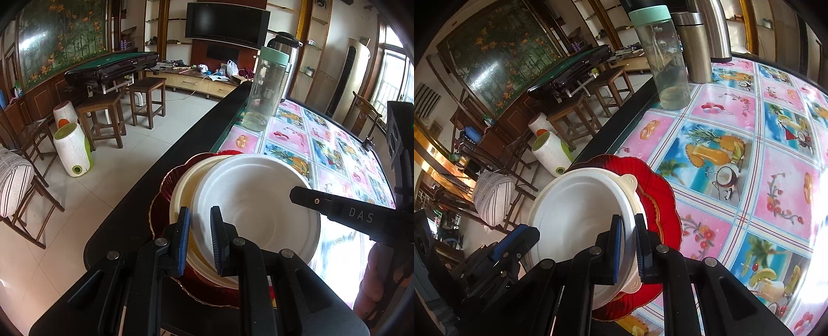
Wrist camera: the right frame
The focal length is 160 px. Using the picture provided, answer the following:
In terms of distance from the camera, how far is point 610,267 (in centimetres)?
6.9

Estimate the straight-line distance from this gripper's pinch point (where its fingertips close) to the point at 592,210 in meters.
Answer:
0.05

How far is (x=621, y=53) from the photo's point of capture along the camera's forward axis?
6.894ft

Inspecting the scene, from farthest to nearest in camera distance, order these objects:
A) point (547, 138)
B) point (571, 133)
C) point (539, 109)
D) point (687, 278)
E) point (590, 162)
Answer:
1. point (539, 109)
2. point (571, 133)
3. point (547, 138)
4. point (590, 162)
5. point (687, 278)

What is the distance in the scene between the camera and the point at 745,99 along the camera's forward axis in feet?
0.76

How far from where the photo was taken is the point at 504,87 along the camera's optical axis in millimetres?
1708

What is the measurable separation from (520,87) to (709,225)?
304.7 centimetres

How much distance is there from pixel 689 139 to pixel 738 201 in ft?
0.40

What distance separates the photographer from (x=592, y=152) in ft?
0.97

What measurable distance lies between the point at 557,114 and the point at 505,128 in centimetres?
144.4

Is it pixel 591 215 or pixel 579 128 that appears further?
pixel 579 128

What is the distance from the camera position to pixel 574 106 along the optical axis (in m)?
1.20

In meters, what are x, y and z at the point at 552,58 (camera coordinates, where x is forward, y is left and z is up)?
(2.157, 1.387, 2.262)

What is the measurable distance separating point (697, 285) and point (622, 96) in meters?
1.94

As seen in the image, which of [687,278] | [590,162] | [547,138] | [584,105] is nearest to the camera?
[687,278]

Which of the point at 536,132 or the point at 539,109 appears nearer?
the point at 536,132

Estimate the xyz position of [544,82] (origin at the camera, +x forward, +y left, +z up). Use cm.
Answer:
(124.4, 82.3, 97.3)

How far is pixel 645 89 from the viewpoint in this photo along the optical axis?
36.0cm

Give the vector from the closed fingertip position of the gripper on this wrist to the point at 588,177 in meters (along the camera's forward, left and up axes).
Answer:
(0.021, 0.036, 0.037)

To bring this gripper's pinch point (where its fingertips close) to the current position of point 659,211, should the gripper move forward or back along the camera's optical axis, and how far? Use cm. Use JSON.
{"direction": "forward", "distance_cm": 2.4}

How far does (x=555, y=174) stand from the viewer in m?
1.44

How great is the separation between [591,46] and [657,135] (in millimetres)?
3324

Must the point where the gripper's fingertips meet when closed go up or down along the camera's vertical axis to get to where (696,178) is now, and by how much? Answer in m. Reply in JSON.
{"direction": "up", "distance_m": 0.036}

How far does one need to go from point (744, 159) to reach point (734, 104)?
14.2cm

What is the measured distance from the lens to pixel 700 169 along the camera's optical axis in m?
0.20

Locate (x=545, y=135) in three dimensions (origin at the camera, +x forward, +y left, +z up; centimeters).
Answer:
(128.0, 72.2, 38.5)

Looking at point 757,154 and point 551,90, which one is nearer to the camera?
point 757,154
